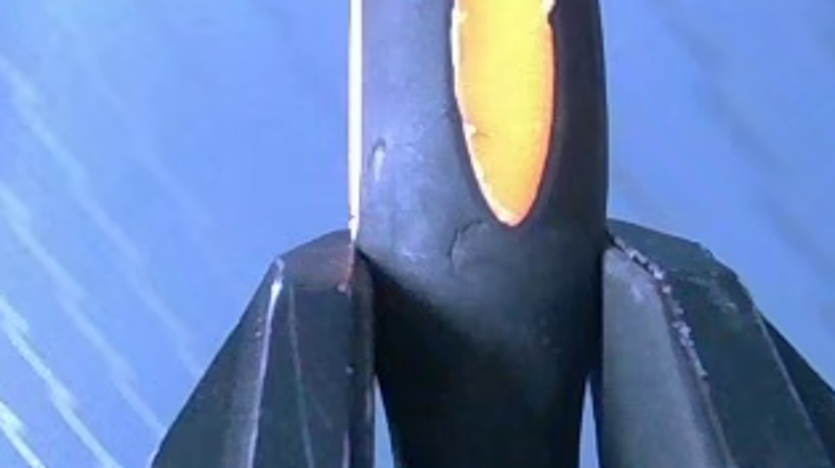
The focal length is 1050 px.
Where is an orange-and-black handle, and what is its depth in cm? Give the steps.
Position in the image: (477, 35)
Edge pixels: (365, 257), (599, 257)
Size in pixels = 599 - 365 = 234 px
Physical size ≈ 2.1 cm
Distance = focal length * physical size / size in pixels = 1050 * 2.1 / 234 = 9.4 cm
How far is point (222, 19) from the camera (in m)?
0.25
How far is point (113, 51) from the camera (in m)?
0.26
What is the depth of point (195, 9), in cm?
24.8
